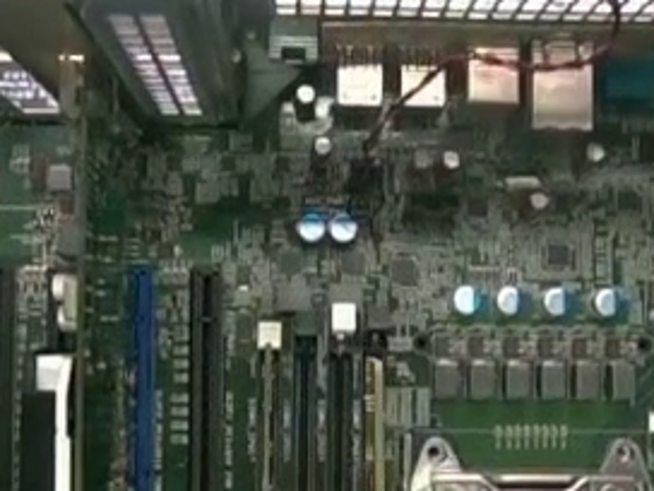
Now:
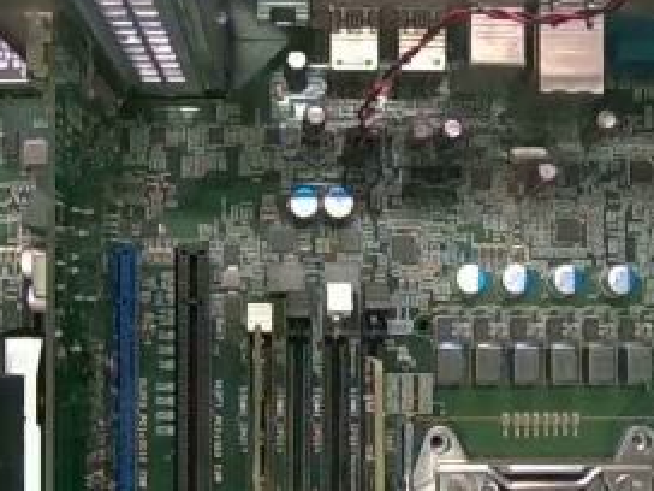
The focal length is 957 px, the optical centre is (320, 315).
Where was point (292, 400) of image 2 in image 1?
[298, 413]
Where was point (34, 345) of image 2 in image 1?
[64, 363]
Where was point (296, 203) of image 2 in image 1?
[304, 227]
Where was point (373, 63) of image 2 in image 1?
[377, 98]
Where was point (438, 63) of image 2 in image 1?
[438, 99]
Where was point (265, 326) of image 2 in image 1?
[275, 343]
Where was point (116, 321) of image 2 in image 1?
[135, 337]
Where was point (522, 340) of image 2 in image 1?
[515, 357]
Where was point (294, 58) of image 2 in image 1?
[303, 92]
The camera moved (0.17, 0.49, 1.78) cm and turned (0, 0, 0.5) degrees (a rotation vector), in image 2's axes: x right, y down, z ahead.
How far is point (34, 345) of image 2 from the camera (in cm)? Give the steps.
In image 1: (64, 363)
Lens distortion: small
Corrected for the turn = (64, 363) rotated by (0, 0, -0.5) degrees = (64, 365)
Parallax in x = 64 - 34 = 30 px
Pixels from centre = 64 - 320 = -256 px
Depth = (focal length · move right - pixels from centre · move ahead) / parallax = (957 · 0.17 - (-256) · 1.78) / 30 = (162.69 - (-455.68)) / 30 = 618.37 / 30 = 20.6 cm
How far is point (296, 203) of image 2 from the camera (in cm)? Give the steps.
In image 1: (304, 227)
Lens distortion: small
Corrected for the turn = (304, 227) rotated by (0, 0, -0.5) degrees = (303, 227)
Parallax in y = 227 - 203 = 24 px
Pixels from centre = 227 - 315 = -88 px
Depth = (focal length · move down - pixels from centre · move ahead) / parallax = (957 · 0.49 - (-88) · 1.78) / 24 = (468.93 - (-156.64)) / 24 = 625.57 / 24 = 26.1 cm
